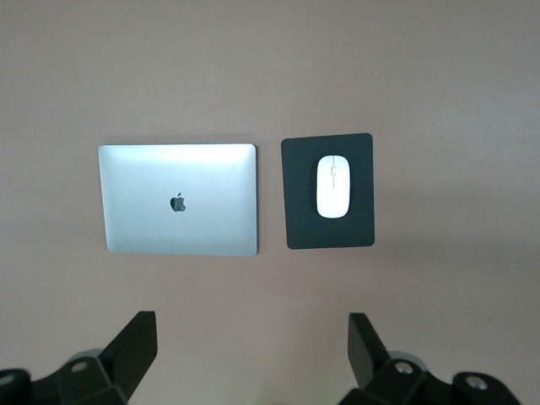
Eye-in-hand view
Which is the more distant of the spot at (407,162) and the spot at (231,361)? the spot at (231,361)
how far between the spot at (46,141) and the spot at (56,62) 15.0 cm
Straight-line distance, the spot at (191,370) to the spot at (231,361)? 9.1 cm
